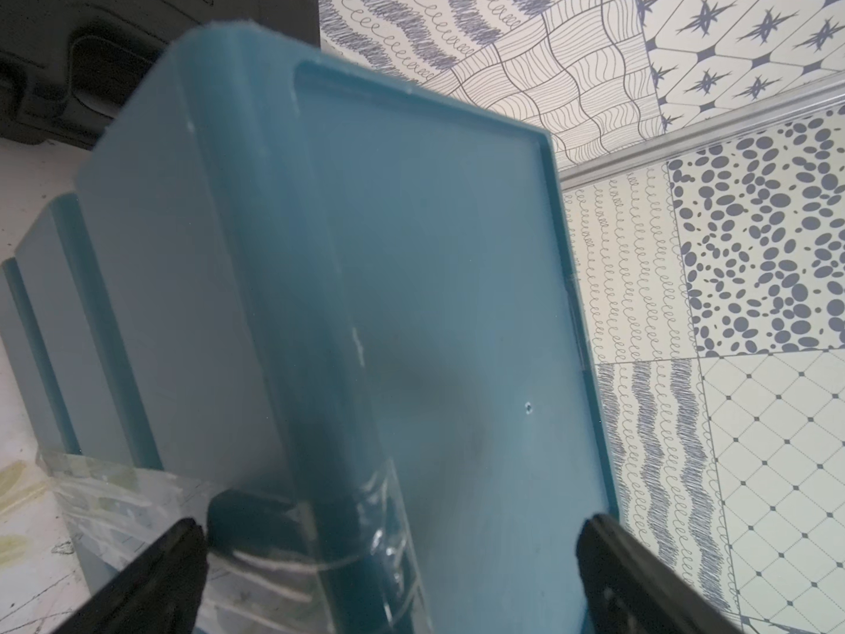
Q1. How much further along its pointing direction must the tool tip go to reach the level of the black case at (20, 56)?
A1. ~5.3 inches

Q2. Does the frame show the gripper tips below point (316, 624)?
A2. no

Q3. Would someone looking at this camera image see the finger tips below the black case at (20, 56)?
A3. yes

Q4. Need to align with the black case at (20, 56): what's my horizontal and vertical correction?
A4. left: 6.3 inches, up: 4.1 inches

